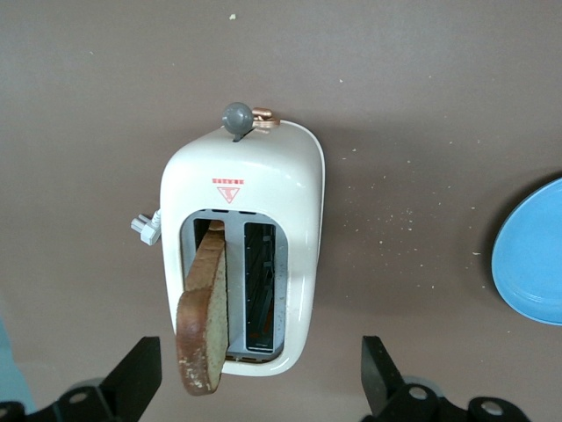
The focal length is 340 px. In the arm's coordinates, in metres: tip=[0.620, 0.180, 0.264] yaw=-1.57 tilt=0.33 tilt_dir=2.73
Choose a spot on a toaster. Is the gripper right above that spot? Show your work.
Toaster: pixel (299, 211)
Spot straight below the gripper: (288, 241)
Offset right in the picture: about 0.008 m
Offset up in the picture: about 0.025 m
Picture right, in the arm's axes = (cos(yaw), sin(yaw)) = (cos(-1.57), sin(-1.57)) = (0.001, -1.000)
Picture up, in the arm's axes = (-sin(yaw), cos(yaw)) = (1.000, 0.001)
Move = offset right * picture right + offset up * picture up = 0.008 * (0.001, -1.000) + 0.025 * (1.000, 0.001) = (0.025, -0.008) m
New position = tip + move = (0.620, 0.180) + (0.025, -0.008) = (0.645, 0.172) m
Length of the move = sqrt(0.025^2 + (-0.008)^2) = 0.026 m
Lined up (within 0.02 m)? 0.026 >= 0.02, so no
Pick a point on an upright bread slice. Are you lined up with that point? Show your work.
Upright bread slice: pixel (204, 325)
Spot straight below the gripper: (288, 241)
Offset right in the picture: about -0.049 m
Offset up in the picture: about -0.030 m
Picture right, in the arm's axes = (cos(yaw), sin(yaw)) = (cos(-1.57), sin(-1.57)) = (0.001, -1.000)
Picture up, in the arm's axes = (-sin(yaw), cos(yaw)) = (1.000, 0.001)
Move = offset right * picture right + offset up * picture up = -0.049 * (0.001, -1.000) + (-0.030) * (1.000, 0.001) = (-0.030, 0.049) m
New position = tip + move = (0.620, 0.180) + (-0.030, 0.049) = (0.590, 0.229) m
Length of the move = sqrt((-0.030)^2 + 0.049^2) = 0.057 m
Lined up (within 0.02 m)? 0.057 >= 0.02, so no
